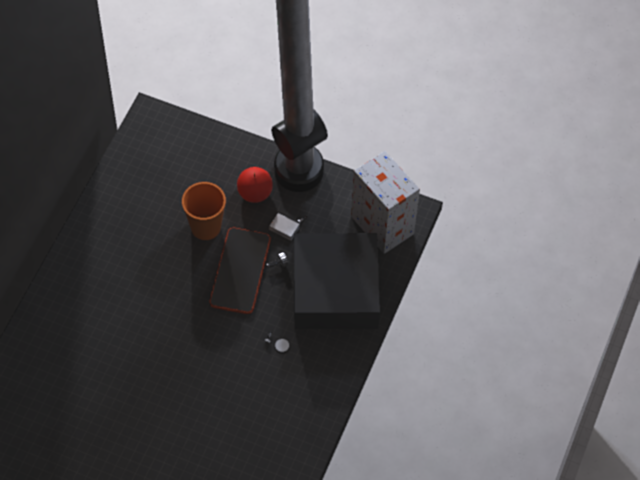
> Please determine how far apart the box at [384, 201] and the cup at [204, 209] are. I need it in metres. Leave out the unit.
0.34
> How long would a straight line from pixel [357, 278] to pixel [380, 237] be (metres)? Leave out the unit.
0.10
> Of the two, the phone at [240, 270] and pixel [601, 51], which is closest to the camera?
phone at [240, 270]
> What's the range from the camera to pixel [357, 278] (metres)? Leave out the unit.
2.89
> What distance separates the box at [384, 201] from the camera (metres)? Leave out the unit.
2.85
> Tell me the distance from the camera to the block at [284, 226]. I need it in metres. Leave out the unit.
2.99
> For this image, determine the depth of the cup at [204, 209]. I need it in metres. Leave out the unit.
3.00
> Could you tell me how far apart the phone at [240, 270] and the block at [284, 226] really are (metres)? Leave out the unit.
0.11
